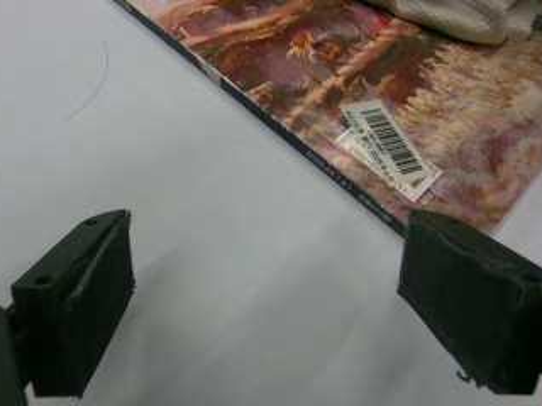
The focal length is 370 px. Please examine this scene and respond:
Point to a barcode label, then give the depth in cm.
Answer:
(388,148), 14.2 cm

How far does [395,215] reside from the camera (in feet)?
0.41

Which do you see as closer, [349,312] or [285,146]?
[349,312]

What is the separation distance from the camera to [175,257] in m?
0.11

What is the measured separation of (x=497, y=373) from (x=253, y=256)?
7.0cm

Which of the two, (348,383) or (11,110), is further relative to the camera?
(11,110)

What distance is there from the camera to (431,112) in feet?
0.51

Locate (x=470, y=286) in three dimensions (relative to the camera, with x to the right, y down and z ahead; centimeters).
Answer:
(3.7, 1.6, 7.1)

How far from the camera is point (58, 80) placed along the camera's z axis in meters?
0.14

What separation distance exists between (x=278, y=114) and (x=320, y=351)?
0.09 meters

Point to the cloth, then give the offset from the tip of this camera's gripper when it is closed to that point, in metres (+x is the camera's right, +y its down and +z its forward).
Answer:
(464, 17), offset (0.093, -0.097, 0.071)

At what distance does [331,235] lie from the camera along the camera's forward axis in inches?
4.97

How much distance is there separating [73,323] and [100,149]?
0.281 ft

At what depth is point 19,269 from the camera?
4.08 inches

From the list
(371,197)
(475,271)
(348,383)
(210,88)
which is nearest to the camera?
(475,271)

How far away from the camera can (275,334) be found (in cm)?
10.7

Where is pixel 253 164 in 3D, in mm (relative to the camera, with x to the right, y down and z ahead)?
(-7, -14, 137)

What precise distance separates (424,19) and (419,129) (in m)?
0.07

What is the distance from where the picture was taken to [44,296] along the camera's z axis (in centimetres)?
5.7
